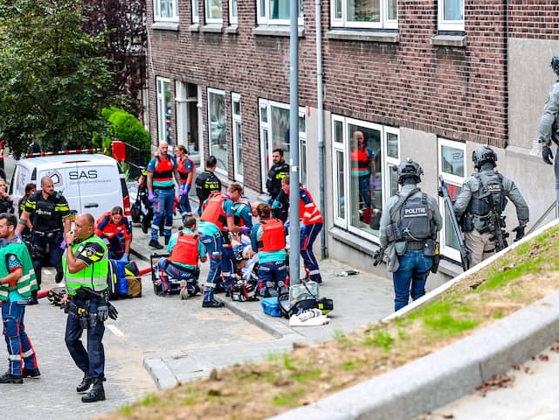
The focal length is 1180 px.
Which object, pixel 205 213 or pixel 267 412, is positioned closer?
pixel 267 412

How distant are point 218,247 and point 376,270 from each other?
3.33m

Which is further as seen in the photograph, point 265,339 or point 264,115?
point 264,115

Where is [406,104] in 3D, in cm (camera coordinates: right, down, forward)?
(185, -153, 1712)

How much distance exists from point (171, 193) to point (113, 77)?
41.6 feet

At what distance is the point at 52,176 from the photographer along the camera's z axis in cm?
2028

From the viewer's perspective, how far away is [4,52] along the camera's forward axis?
26342mm

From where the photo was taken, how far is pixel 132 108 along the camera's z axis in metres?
31.3

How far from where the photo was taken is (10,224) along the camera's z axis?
12.8m

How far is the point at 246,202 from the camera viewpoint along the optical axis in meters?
17.3

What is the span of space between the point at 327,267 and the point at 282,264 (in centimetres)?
387

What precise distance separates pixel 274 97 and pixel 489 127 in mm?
8651

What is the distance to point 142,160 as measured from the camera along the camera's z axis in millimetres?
33205

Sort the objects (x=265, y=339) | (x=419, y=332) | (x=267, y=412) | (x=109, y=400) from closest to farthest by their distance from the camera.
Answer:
(x=267, y=412), (x=419, y=332), (x=109, y=400), (x=265, y=339)

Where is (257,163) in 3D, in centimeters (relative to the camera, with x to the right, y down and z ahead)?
(-46, -97, 2444)

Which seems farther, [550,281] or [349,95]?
[349,95]

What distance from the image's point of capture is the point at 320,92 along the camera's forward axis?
66.3ft

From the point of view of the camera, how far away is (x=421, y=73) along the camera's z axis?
16.6m

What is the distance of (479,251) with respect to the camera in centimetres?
1233

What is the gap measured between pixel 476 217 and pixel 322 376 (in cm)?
603

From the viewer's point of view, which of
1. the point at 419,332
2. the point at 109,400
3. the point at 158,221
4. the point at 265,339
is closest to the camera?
the point at 419,332

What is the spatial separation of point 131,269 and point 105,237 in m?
0.74

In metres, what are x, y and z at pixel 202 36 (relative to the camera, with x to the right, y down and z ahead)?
(-1.80, -4.05, 27.51)
